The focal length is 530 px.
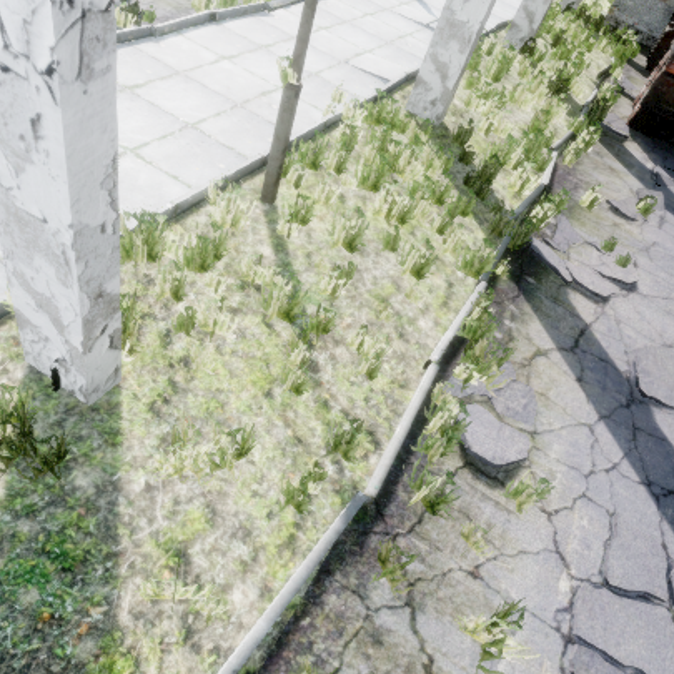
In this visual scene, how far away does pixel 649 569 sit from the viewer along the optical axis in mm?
4033

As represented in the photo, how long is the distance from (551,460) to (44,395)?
397cm

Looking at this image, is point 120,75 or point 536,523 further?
point 120,75

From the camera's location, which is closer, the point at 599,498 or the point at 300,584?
the point at 300,584

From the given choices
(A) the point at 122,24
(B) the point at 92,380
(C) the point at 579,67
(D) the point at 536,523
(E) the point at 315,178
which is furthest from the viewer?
(C) the point at 579,67

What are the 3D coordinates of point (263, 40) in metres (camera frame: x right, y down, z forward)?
(-1.23, -5.00, 8.86)

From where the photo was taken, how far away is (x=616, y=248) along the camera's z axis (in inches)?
287

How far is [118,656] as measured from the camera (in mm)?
2820

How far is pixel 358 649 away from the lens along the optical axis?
10.4 feet

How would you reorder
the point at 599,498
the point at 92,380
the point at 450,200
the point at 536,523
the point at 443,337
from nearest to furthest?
the point at 92,380, the point at 536,523, the point at 599,498, the point at 443,337, the point at 450,200

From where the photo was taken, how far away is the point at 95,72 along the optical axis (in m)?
2.19

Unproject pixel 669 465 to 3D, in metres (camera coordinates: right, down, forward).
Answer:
(3.02, 1.16, 4.87)

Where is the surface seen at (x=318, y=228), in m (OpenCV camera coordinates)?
(-0.20, -1.19, 5.78)

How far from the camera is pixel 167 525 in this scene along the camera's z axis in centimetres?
332

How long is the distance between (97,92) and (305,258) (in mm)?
3210

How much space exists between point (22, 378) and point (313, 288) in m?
2.54

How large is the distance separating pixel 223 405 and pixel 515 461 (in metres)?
2.35

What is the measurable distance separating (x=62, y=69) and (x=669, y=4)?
68.6 ft

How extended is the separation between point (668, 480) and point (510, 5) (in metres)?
16.0

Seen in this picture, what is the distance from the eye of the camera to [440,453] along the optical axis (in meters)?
3.96

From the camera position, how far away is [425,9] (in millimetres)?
12988

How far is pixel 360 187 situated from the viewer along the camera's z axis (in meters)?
6.56

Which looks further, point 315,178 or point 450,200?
point 450,200
